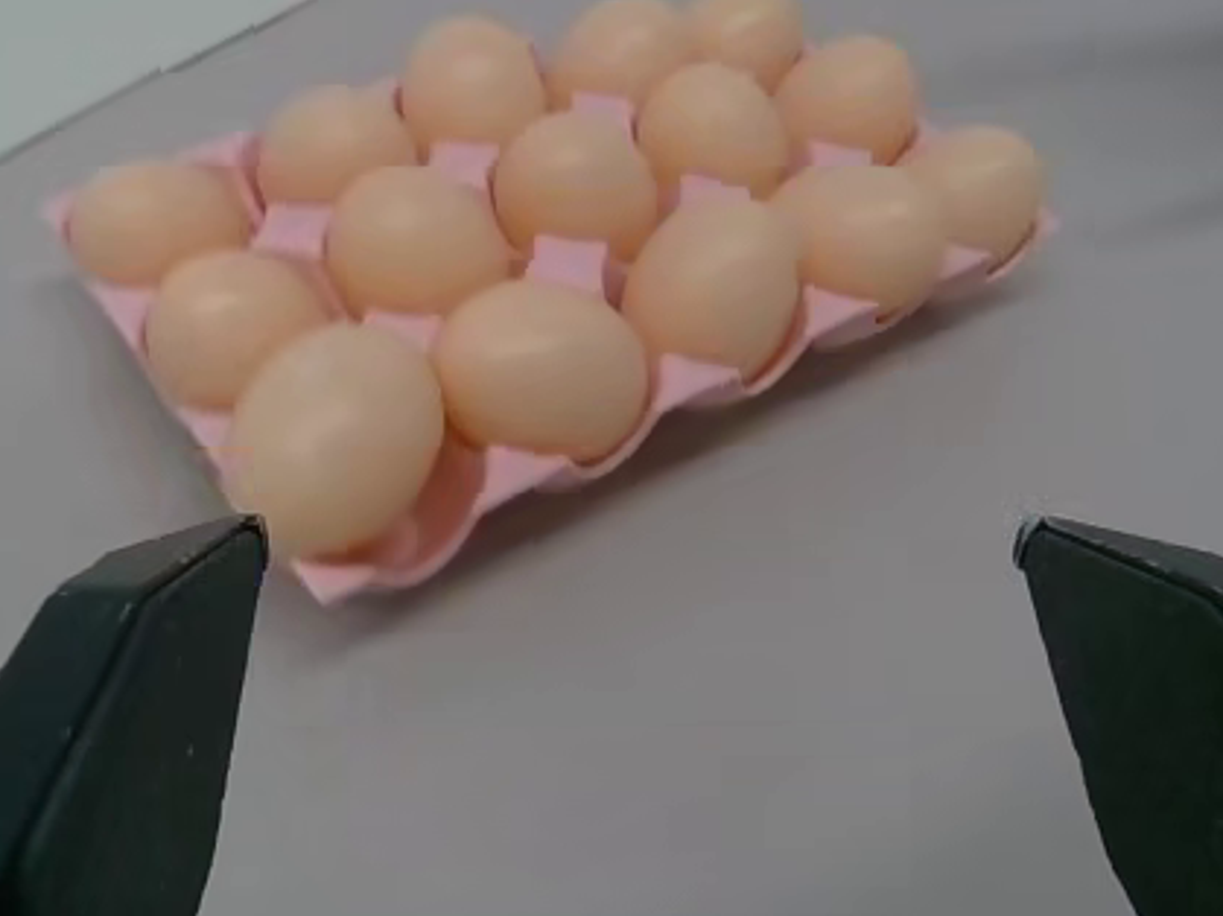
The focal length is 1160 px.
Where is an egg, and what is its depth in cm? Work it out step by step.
Pixel: (544, 374)
Endpoints: (436, 349), (646, 386)
Apparent span = sqrt((646 - 436)^2 + (386 - 349)^2) = 213 px
Real span ≈ 4.4 cm
Depth = focal length * real span / apparent span = 1160 * 4.4 / 213 = 24.0 cm
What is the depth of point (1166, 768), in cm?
8.1
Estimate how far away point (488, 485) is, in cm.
22.5
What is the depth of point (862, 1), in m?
0.43
